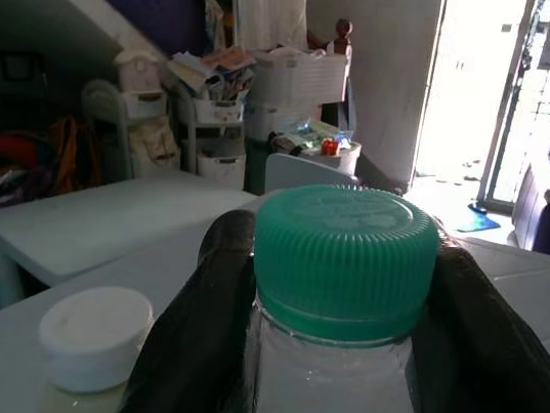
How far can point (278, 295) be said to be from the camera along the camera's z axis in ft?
0.219

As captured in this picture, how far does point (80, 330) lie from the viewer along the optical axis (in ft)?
0.470

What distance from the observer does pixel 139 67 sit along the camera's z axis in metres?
1.576

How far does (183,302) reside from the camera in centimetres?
6.4

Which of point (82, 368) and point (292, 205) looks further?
point (82, 368)

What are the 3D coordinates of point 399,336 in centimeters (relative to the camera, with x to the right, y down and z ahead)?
(2.1, 2.1, 6.7)

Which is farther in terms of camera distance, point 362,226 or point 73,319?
point 73,319

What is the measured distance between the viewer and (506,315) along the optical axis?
0.203 feet

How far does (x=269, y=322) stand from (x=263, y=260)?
11 millimetres

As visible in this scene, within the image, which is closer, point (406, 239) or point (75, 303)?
point (406, 239)

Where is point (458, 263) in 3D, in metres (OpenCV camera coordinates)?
(0.033, 0.010, 0.072)

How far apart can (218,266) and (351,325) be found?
0.024 metres

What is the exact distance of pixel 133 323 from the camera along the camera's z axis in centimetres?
14.9

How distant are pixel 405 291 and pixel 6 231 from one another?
4.136 ft

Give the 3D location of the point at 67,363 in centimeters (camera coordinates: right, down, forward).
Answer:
(-7.2, 5.4, 14.7)

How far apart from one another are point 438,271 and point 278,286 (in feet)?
0.096

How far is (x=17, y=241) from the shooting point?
1053 mm

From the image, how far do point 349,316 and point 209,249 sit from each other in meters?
0.030

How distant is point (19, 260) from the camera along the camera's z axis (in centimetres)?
102.6

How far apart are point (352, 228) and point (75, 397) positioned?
0.140 m

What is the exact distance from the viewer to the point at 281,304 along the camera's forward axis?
0.067m
